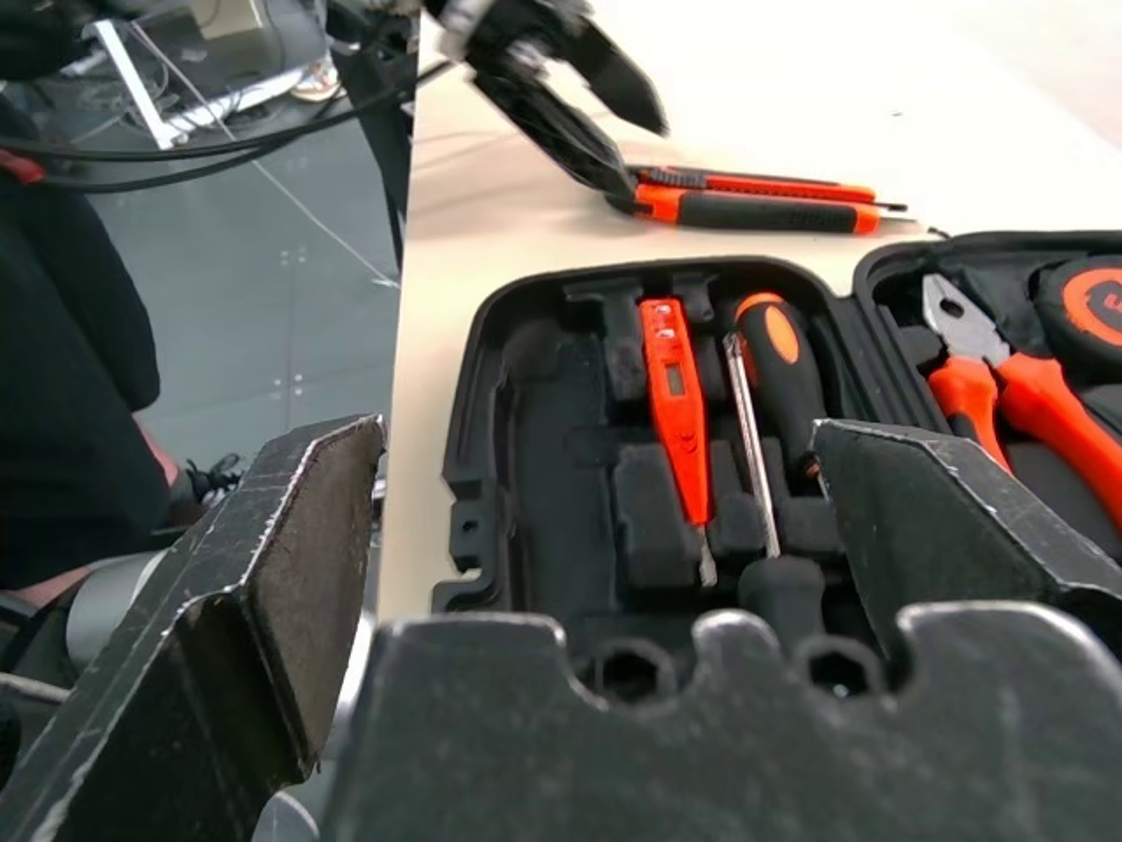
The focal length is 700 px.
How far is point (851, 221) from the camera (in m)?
0.335
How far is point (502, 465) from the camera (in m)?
0.237
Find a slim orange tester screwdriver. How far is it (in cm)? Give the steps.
Location: (672, 372)
Opposite edges: (663, 445), (707, 439)
Apparent size = √((707 - 663)² + (445 - 439)²) = 44 px
Real size ≈ 1.5 cm
Depth = focal length · real size / apparent size = 700 · 1.5 / 44 = 23.9 cm
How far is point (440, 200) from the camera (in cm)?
38.8
